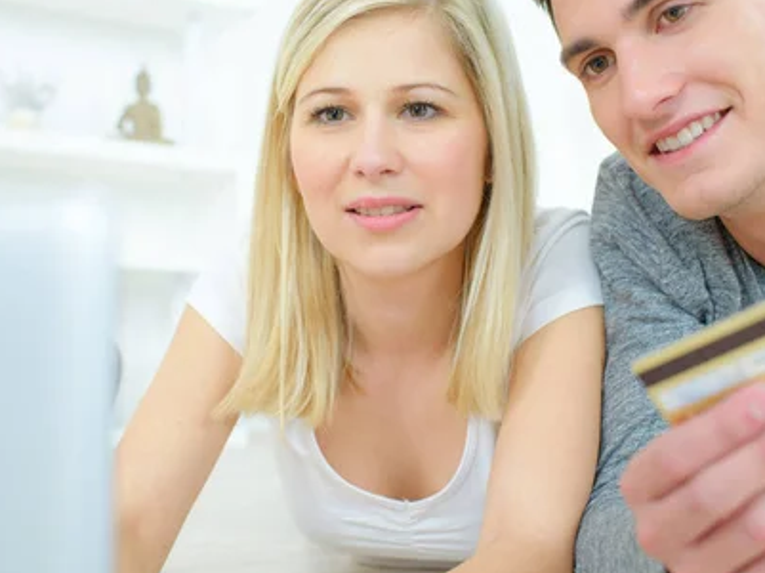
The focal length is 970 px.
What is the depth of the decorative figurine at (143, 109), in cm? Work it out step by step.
Endpoints: (141, 68), (157, 143)
True span ≈ 25.4 cm
Span in pixels = √((157 - 141)² + (143 - 68)²) = 77 px
Depth = focal length × true span / span in pixels = 970 × 25.4 / 77 = 320.0 cm
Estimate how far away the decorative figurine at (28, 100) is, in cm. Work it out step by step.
Endpoints: (2, 89), (56, 89)
True span ≈ 17.3 cm
Span in pixels = 56 - 2 = 54 px
Depth = focal length × true span / span in pixels = 970 × 17.3 / 54 = 310.8 cm
